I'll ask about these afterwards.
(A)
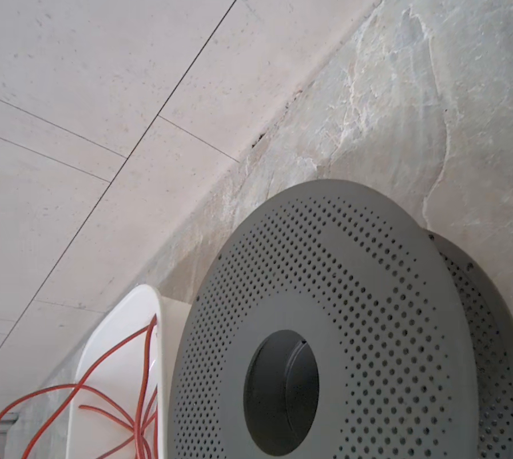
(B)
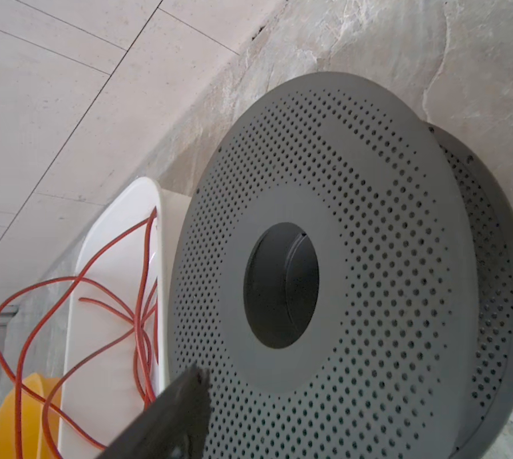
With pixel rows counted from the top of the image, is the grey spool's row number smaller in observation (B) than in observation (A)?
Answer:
Yes
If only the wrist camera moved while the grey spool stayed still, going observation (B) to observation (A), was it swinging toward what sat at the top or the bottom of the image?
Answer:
The top
